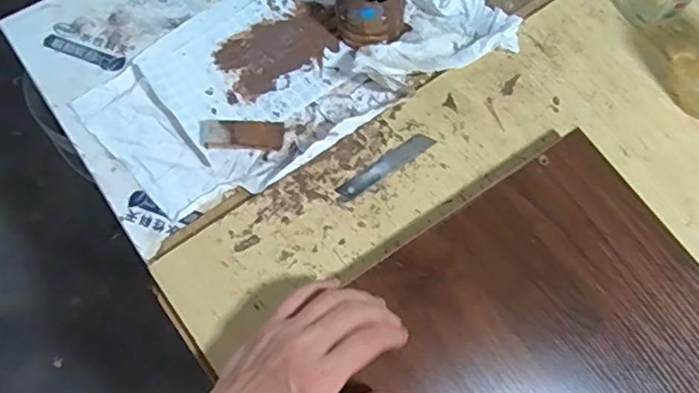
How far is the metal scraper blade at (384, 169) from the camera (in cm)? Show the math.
Edges: (340, 195), (429, 137)
True size ≈ 9.5 cm
Size in the image = √((429 − 340)² + (195 − 137)²) = 106 px
Focal length ≈ 570 px
Distance = focal length × true size / size in the image = 570 × 9.5 / 106 = 51.1 cm
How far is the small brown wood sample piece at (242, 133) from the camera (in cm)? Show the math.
Edges: (199, 133), (283, 137)
True size ≈ 7.6 cm
Size in the image = √((283 − 199)² + (137 − 133)²) = 84 px
Distance = focal length × true size / size in the image = 570 × 7.6 / 84 = 51.6 cm
